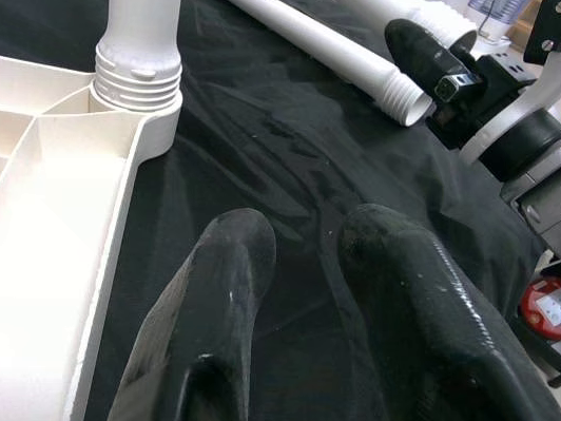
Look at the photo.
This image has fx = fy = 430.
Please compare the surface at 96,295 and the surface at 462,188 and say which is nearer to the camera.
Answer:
The surface at 96,295 is nearer the lens.
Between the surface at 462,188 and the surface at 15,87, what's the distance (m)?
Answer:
It comes to 0.340 m.
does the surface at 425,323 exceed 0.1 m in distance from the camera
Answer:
no
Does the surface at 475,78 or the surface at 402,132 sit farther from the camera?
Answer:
The surface at 402,132 is further away.
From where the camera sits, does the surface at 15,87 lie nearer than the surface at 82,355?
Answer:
no
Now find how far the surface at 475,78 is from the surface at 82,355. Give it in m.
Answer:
Estimated: 0.257 m.
